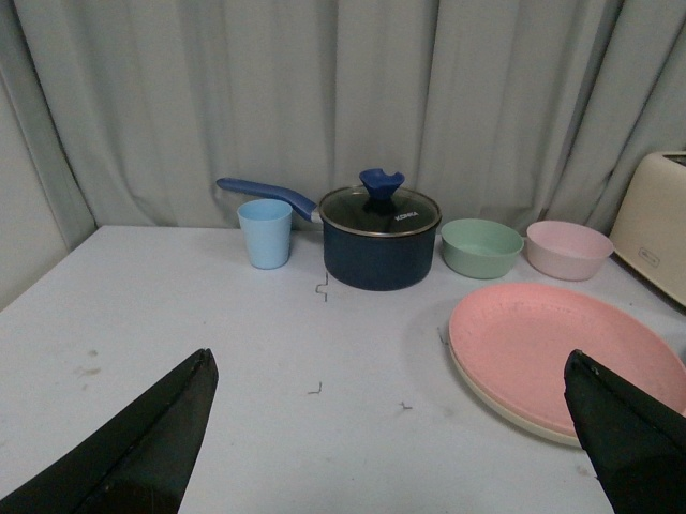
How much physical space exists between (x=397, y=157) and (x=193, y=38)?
31.9cm

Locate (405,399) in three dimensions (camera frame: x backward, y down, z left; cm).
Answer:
(-41.9, 13.4, -6.2)

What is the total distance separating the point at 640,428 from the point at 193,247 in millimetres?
662

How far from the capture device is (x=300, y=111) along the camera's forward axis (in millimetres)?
601

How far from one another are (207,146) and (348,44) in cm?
25.1

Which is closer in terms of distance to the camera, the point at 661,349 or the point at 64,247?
the point at 661,349

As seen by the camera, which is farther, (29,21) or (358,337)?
(29,21)

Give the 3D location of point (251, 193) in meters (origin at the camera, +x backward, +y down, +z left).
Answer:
(-0.642, -0.105, 0.137)

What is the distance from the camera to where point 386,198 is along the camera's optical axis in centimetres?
58.3

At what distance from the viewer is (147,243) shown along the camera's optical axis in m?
0.678

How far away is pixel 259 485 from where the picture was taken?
1.123 ft

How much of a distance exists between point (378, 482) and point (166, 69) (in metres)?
0.556

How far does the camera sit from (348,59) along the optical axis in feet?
1.815

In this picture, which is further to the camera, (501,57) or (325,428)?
(501,57)

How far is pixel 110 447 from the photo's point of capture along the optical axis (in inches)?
2.68

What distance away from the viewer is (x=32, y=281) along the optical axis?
596mm

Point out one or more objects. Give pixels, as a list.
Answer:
- pink plate (563, 353)

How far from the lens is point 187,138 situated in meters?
0.621
